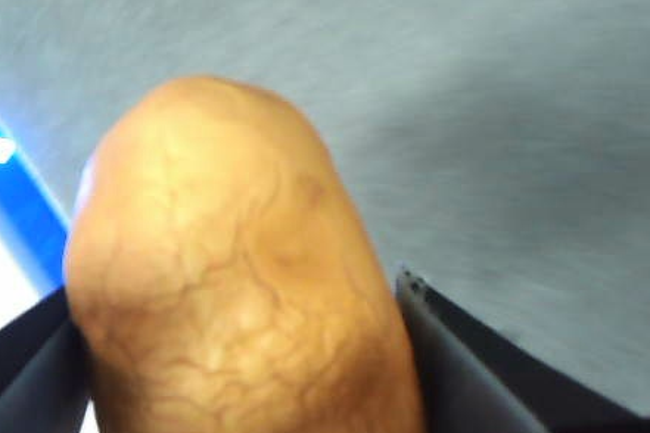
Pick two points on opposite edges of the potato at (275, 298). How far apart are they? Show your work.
Actual size ≈ 4.7 cm
Edges: (91, 344), (382, 273)
Size in pixels = sqrt((382 - 91)^2 + (344 - 273)^2) = 300 px
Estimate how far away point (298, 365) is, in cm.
8.9
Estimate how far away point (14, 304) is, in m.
0.292
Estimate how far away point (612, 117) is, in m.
0.291
